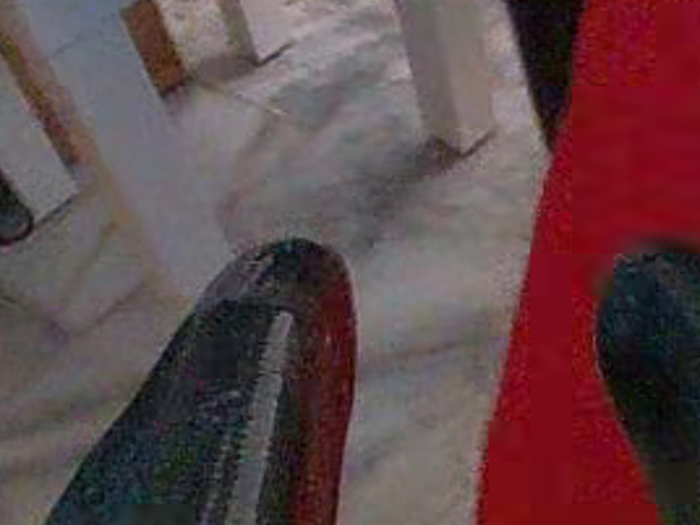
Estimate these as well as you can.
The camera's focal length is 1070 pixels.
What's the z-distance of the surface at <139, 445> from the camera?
Roughly 69 mm.
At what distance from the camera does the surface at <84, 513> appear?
Depth: 65 mm.
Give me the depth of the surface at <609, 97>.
Roughly 270 mm from the viewpoint.
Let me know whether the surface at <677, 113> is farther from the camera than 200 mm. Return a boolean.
True
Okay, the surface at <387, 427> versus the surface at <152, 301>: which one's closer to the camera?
The surface at <387, 427> is closer to the camera.
